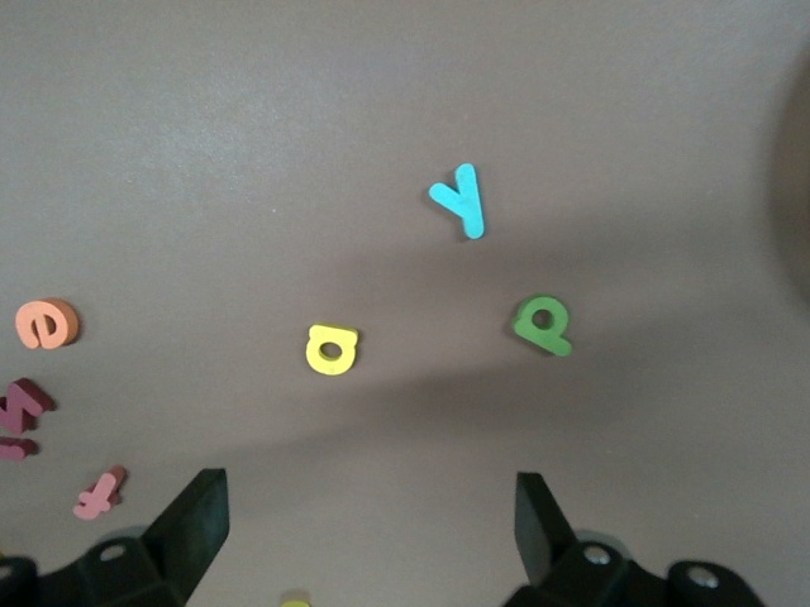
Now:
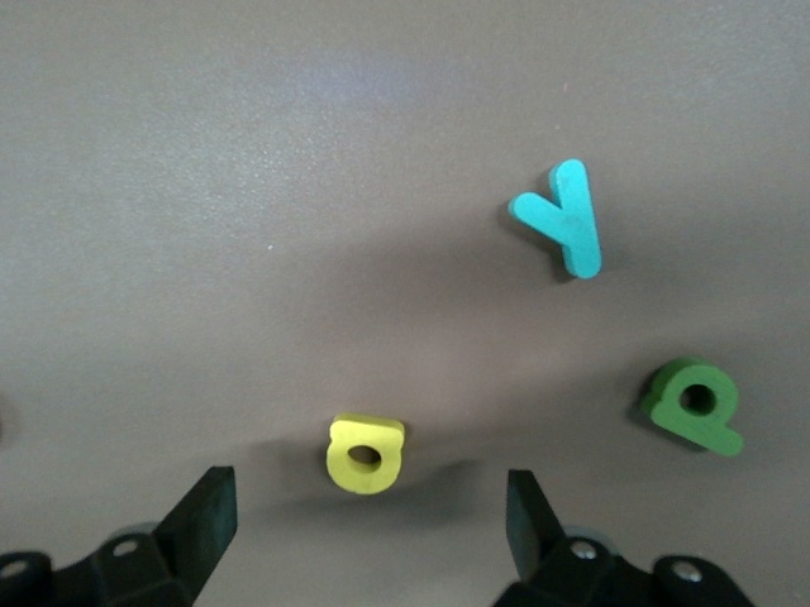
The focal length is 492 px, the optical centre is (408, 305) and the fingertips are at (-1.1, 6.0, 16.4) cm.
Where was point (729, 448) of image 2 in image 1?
[563, 351]
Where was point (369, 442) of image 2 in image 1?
[334, 340]
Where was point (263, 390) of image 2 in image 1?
[267, 305]
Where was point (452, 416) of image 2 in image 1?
[390, 326]
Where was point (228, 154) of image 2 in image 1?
[248, 147]
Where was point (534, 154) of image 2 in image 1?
[445, 158]
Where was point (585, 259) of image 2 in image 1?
[474, 227]
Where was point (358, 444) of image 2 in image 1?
[327, 341]
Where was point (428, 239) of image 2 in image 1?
[377, 210]
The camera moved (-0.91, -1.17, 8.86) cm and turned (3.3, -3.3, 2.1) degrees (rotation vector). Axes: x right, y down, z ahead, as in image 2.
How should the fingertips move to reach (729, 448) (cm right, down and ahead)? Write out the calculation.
Match in image 1: (563, 351)
Lens distortion: small
Corrected for the turn = (563, 351) rotated by (-3.3, 3.3, -2.1) degrees = (598, 375)
Shift in x = 598 - 729 = -131 px
Pixels from centre = 598 - 408 = 190 px
Depth = (focal length × move right - pixels from centre × move ahead) / shift = (492 × (-0.91) - 190 × 8.86) / (-131) = (-447.72 - 1683.4) / (-131) = -2131.12 / (-131) = 16.3 cm
Right of the camera ≈ 10.8 cm
Down from the camera ≈ 4.8 cm
Offset = (right, down, depth) - fingertips = (10.8, 4.8, 16.3) - (-1.1, 6.0, 16.4) = (11.9, -1.2, -0.1) cm
Between the fingers? no
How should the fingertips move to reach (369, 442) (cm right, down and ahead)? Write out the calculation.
Match in image 1: (334, 340)
Lens distortion: small
Corrected for the turn = (334, 340) rotated by (-3.3, 3.3, -2.1) degrees = (364, 370)
Shift in y = 370 - 442 = -72 px
Pixels from centre = 370 - 305 = 65 px
Depth = (focal length × move down - pixels from centre × move ahead) / shift = (492 × (-1.17) - 65 × 8.86) / (-72) = (-575.64 - 575.9) / (-72) = -1151.54 / (-72) = 16.0 cm
Right of the camera = (x - centre x) × depth / focal length = (369 - 408) × 16.0 / 492 = -1.3 cm
Down from the camera = (y - centre y) × depth / focal length = (442 - 305) × 16.0 / 492 = 4.5 cm
Offset = (right, down, depth) - fingertips = (-1.3, 4.5, 16.0) - (-1.1, 6.0, 16.4) = (-0.2, -1.5, -0.4) cm
Between the fingers? maybe
